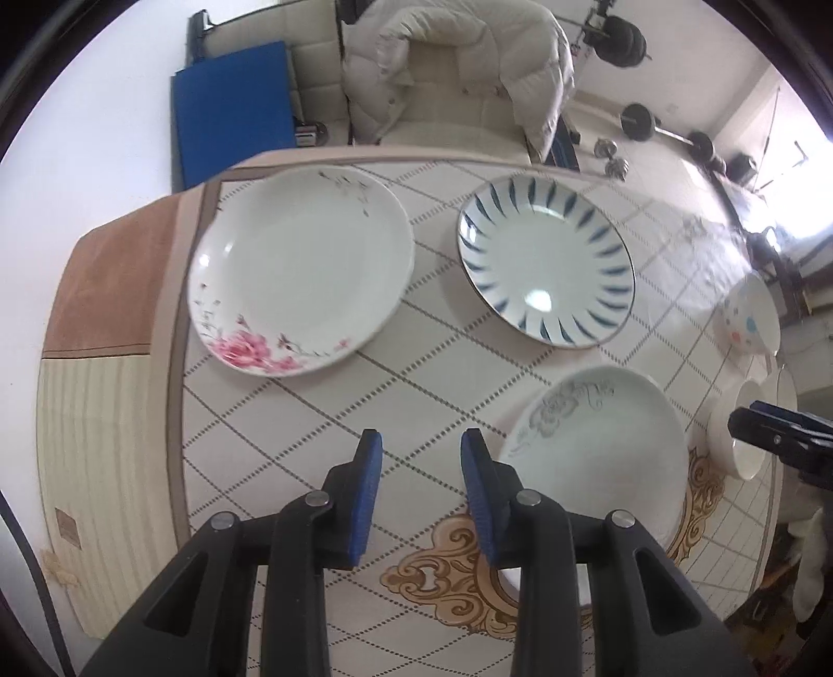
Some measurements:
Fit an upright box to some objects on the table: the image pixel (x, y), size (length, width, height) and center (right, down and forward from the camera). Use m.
1. white floral plate: [296, 270]; [0.224, 0.220, 0.019]; [-0.120, -0.078, 0.282] m

